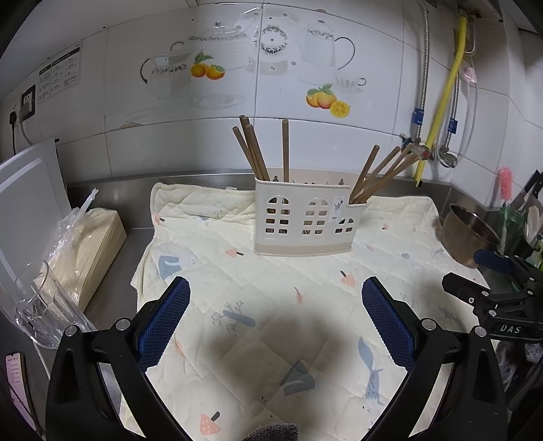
Of point (202, 213) and point (375, 368), the lower depth value goes to point (375, 368).
Straight-line distance, point (322, 373) to point (152, 172): 47.1 cm.
The 3D distance between point (375, 368) and point (185, 191) comes to 42.7 cm.
The distance between the lens and point (152, 172) is 40.3 cm.
Point (248, 392) sits 18.0 cm from the camera.
